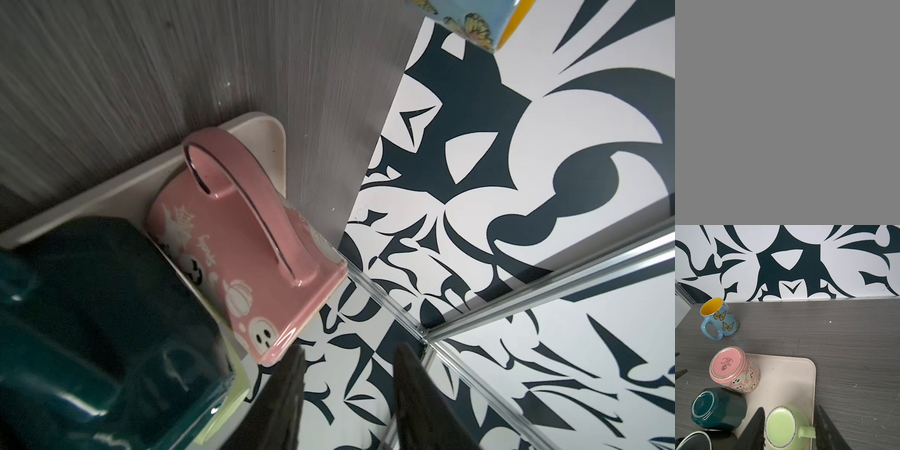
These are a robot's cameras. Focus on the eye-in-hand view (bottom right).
Q1. How much does the pink mug at pixel (728, 364) measure along its longest side? (in centimetres) Number only.
A1. 13.5

Q2. depth of the tray at pixel (793, 372)
(in centimetres) Number only.
A2. 37.2

Q3. Could you tell me how far apart the tray at pixel (793, 372) and the blue mug at pixel (719, 318) really are? (in centimetres) Number only.
A3. 30.4

